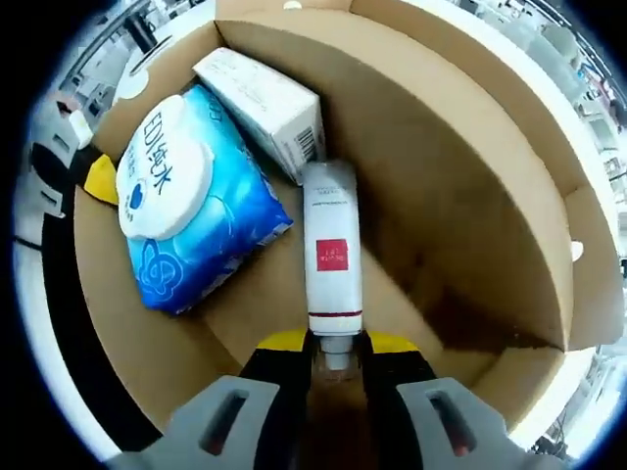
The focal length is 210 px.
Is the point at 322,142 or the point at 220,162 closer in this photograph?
the point at 220,162

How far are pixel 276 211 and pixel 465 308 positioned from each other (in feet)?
0.420

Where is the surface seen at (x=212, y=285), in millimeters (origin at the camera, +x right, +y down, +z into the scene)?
(-69, 27, 107)

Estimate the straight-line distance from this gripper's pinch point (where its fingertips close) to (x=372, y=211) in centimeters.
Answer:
7.5

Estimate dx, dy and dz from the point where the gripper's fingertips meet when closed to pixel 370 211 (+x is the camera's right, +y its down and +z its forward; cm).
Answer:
(1.6, -7.3, 0.1)

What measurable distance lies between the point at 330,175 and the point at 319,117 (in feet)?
0.099

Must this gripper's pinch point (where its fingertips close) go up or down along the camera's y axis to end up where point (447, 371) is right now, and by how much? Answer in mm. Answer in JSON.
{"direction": "down", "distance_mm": 26}

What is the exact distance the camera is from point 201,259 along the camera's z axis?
84 millimetres

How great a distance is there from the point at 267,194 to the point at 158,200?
0.188ft

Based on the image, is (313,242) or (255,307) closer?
(313,242)

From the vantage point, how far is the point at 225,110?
101 millimetres

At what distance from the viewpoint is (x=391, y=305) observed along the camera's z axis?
12.1 centimetres

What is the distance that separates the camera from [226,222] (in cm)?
8.2

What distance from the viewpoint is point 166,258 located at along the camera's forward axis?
78mm

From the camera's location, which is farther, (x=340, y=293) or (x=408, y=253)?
(x=408, y=253)

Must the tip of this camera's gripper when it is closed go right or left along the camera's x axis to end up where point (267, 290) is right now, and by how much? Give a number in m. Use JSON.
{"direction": "left", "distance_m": 0.049}

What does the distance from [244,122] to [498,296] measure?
0.504ft

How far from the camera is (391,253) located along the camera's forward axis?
0.125 metres

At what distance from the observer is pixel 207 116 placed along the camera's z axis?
0.093 metres

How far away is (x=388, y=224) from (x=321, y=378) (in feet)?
0.363

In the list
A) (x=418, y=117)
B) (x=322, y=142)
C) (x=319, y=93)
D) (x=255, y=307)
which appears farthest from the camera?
(x=255, y=307)

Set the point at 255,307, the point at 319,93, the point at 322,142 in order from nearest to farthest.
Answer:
the point at 319,93
the point at 322,142
the point at 255,307

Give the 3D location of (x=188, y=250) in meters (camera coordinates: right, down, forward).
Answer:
(-0.064, 0.005, 0.080)

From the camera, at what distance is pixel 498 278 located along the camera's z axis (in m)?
0.063

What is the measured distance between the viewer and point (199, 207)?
0.253 feet

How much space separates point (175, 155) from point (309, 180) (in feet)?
0.236

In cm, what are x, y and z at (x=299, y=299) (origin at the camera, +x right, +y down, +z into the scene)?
(-1.8, 3.7, 12.3)
